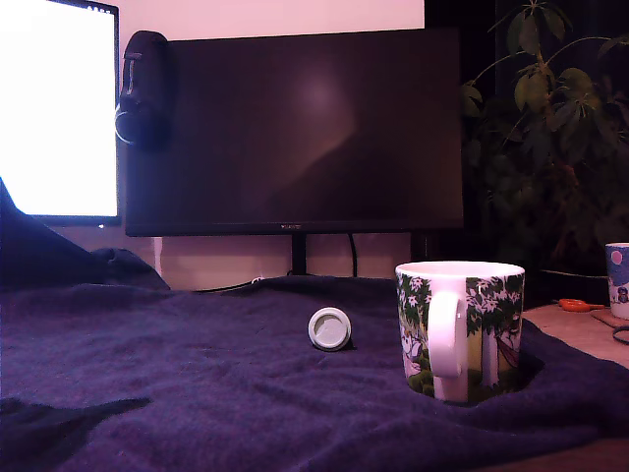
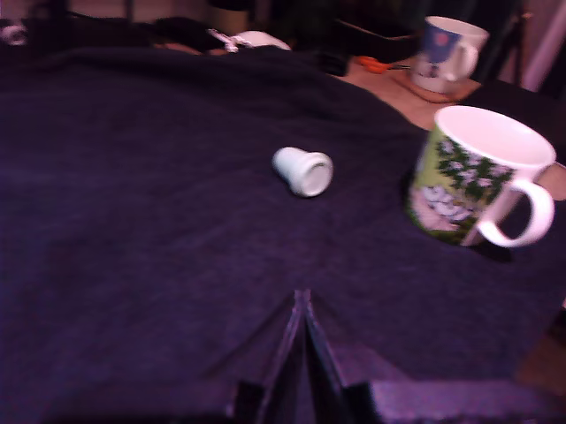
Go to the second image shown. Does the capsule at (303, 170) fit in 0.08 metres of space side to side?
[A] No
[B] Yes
[B]
